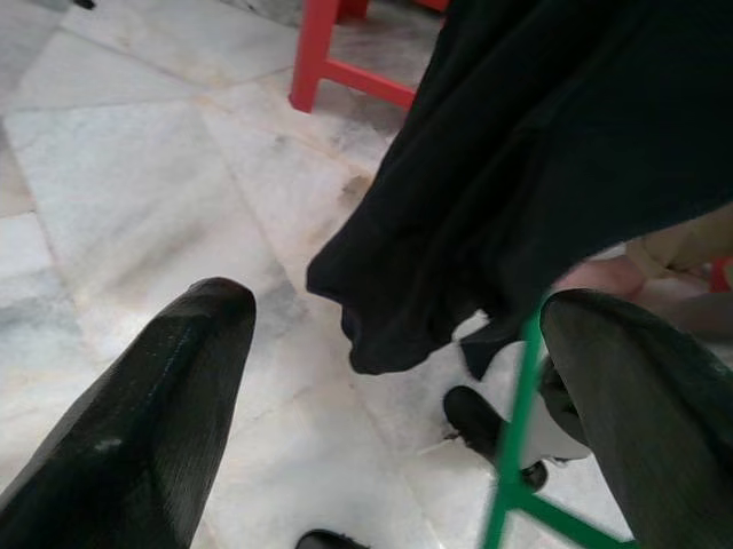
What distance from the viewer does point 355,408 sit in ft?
2.213

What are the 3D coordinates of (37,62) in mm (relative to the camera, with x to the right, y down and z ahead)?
(-603, -388, 838)

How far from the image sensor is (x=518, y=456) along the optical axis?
184 millimetres

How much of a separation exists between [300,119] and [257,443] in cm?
58.2

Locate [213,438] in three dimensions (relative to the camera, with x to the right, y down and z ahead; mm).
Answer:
(-26, 27, 78)

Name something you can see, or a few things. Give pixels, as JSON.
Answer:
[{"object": "black garment", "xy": [538, 150]}, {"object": "green hanger", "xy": [515, 459]}]

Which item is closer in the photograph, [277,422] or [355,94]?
[277,422]

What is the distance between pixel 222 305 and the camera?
83 mm

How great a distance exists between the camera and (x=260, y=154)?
835mm

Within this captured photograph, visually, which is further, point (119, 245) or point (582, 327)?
point (119, 245)

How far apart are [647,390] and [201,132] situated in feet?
2.896

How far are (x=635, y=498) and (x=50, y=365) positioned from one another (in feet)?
2.423

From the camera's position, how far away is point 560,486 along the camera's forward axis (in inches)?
26.38

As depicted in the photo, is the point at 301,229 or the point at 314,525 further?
the point at 301,229

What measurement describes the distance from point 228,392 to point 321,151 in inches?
32.29

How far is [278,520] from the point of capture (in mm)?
609

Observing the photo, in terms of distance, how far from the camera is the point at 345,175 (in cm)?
86.0

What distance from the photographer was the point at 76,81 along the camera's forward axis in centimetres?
83.5
